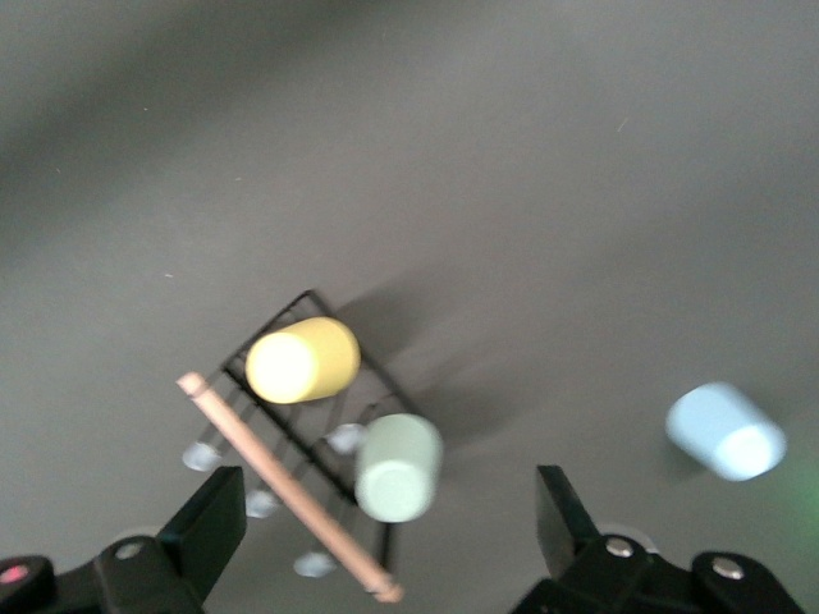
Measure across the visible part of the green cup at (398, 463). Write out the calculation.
True size ≈ 9.8 cm
Edges: (398, 413), (398, 522)
Apparent size = 522 - 413 = 109 px
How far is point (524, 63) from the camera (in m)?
0.479
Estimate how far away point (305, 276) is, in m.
0.527
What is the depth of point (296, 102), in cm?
48.7
